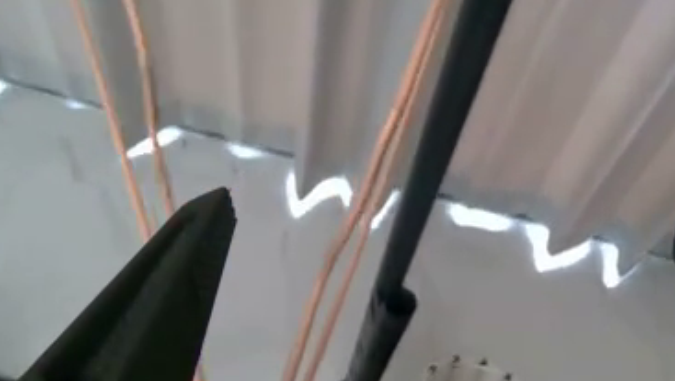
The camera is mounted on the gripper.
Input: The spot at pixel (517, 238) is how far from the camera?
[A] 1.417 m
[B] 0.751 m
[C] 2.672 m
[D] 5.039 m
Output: A
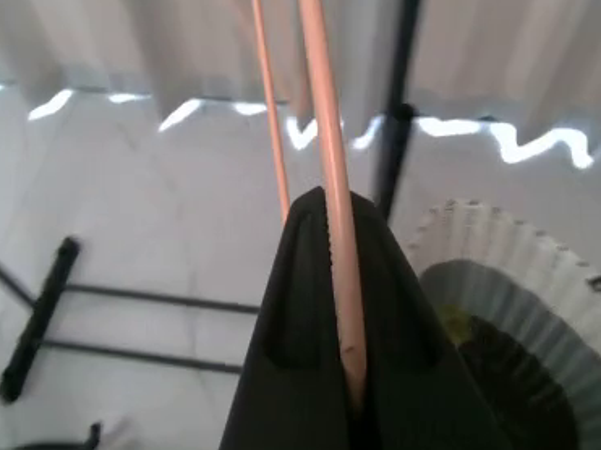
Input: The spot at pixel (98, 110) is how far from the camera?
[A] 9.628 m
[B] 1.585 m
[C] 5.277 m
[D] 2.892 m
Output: B
